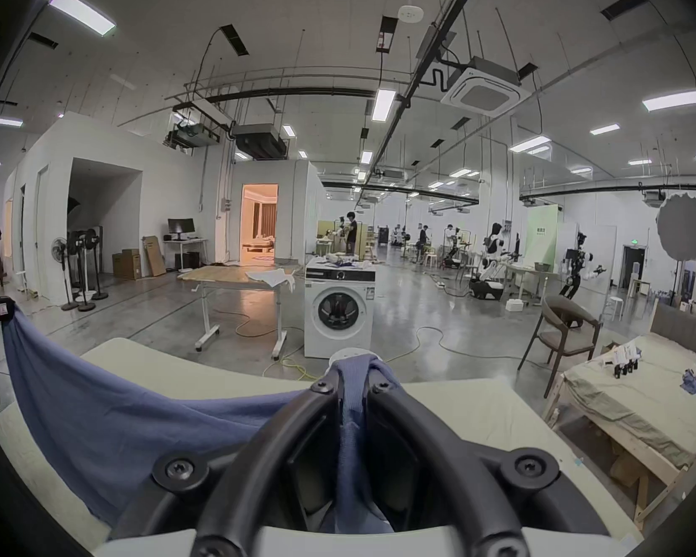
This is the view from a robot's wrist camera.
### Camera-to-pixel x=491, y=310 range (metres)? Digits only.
3.69

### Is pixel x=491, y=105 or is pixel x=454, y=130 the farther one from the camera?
pixel x=454, y=130

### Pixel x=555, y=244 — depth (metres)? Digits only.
3.53

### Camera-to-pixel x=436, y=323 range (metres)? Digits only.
3.10

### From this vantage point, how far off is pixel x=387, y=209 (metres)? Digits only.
7.64

